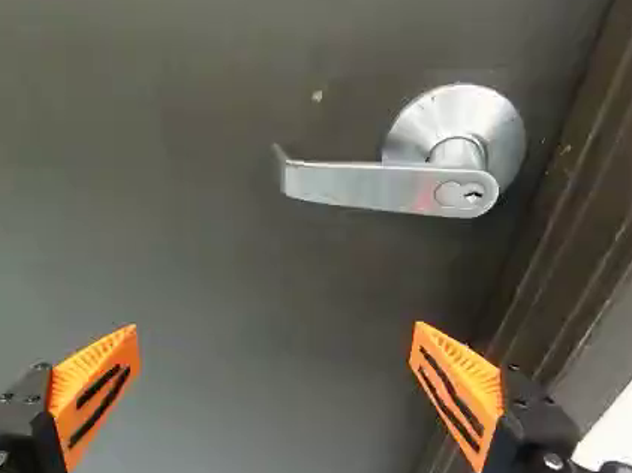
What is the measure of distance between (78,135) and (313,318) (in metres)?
0.280

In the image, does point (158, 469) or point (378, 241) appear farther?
point (158, 469)

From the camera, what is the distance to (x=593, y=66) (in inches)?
8.87

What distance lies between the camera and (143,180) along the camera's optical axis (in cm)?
31.3

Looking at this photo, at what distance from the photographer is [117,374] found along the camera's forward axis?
0.500 ft

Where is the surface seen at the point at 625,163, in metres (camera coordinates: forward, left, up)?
(0.200, -0.153, 0.036)

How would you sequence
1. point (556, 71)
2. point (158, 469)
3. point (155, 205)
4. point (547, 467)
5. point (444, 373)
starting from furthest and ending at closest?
point (158, 469) > point (155, 205) > point (556, 71) > point (444, 373) > point (547, 467)

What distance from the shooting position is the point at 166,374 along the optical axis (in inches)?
17.53

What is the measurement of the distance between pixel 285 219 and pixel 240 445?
0.375m

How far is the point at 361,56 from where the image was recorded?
0.244 meters

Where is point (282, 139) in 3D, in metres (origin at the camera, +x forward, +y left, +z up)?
(0.278, 0.027, 0.074)

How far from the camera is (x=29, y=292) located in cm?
41.5

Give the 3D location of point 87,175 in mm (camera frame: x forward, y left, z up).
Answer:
(320, 219, 58)

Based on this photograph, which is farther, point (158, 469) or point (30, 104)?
point (158, 469)

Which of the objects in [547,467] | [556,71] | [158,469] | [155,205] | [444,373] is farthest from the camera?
[158,469]

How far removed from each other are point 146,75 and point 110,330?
318 millimetres

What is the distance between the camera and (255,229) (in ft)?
1.054

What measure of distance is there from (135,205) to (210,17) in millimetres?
178

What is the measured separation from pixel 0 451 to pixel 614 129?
0.972 feet

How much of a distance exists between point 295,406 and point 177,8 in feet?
1.379

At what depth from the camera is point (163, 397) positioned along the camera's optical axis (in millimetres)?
471

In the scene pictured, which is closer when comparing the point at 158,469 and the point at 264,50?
the point at 264,50

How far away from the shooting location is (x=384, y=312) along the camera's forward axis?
34.4cm
